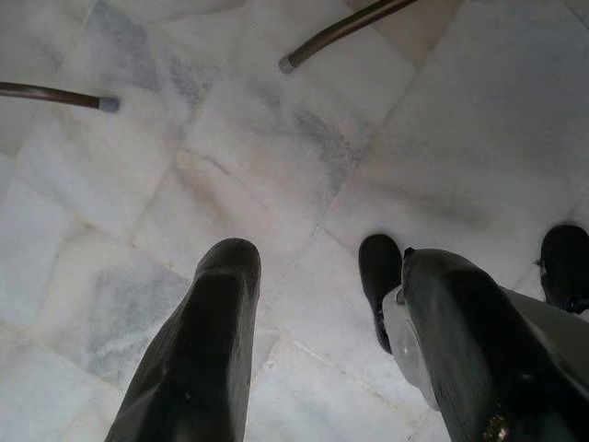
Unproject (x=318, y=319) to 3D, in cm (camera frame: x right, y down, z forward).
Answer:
(3.6, 17.3, 65.1)

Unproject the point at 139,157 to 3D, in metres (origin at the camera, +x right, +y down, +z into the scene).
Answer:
(-0.287, -0.114, 0.679)

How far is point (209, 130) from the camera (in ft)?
2.169

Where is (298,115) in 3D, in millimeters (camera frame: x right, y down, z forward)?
(1, -178, 641)

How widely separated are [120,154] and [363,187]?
44.4 cm

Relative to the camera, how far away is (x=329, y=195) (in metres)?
0.641

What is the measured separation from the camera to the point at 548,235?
1.971 feet

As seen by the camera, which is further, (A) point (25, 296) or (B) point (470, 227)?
(A) point (25, 296)

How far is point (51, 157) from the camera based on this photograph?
2.301 ft

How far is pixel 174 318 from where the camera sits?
0.222 ft

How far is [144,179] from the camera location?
68.0 cm

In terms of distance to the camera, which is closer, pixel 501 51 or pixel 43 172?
pixel 501 51

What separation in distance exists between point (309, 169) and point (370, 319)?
0.275m

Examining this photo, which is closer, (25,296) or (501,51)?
(501,51)

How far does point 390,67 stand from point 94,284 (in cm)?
65.8

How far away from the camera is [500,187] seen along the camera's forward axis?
609 millimetres

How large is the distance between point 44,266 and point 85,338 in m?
0.158

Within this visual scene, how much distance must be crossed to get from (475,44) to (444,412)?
667 millimetres

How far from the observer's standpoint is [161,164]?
675 mm

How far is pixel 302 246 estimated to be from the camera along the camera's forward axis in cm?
65.0

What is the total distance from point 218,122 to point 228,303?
63.2 centimetres
